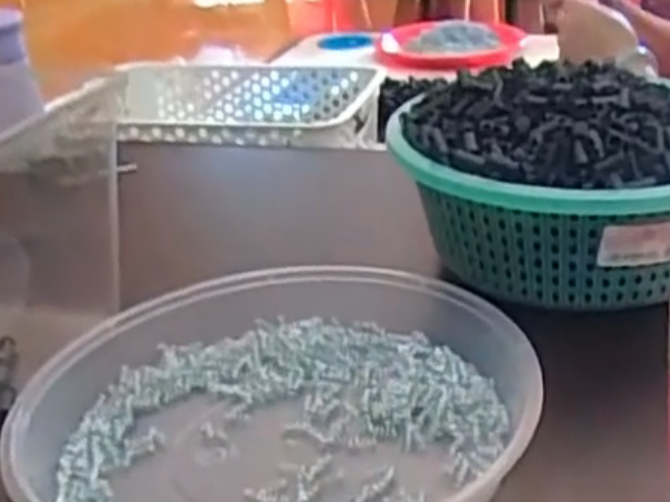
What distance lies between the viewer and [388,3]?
2448 mm

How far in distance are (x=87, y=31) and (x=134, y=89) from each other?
1.676 feet

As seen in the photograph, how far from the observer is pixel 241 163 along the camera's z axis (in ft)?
2.95

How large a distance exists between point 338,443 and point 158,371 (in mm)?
119

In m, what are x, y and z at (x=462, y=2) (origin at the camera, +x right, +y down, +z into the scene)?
(0.250, -0.488, 1.905)

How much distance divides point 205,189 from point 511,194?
0.44m

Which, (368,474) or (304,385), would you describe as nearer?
(368,474)

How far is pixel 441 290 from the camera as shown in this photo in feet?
1.76

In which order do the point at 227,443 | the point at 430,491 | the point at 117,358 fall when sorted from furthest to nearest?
the point at 117,358
the point at 227,443
the point at 430,491

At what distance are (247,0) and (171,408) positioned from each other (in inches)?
56.85

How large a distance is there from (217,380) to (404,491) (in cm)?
14.2

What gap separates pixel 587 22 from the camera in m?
1.09

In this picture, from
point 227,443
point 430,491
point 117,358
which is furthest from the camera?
point 117,358

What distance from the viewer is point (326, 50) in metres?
1.68

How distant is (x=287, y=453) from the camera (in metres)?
0.47

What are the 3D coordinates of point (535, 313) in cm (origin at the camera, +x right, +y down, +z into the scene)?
(11.9, 3.7, 57.1)

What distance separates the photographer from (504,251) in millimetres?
553

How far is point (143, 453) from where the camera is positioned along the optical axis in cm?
48.2

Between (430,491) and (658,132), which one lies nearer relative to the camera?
(430,491)

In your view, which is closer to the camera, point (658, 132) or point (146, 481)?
point (146, 481)

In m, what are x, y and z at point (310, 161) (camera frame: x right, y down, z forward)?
(-0.020, -0.080, 0.889)

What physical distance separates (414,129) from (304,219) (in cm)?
32.1

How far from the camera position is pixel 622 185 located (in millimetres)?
508
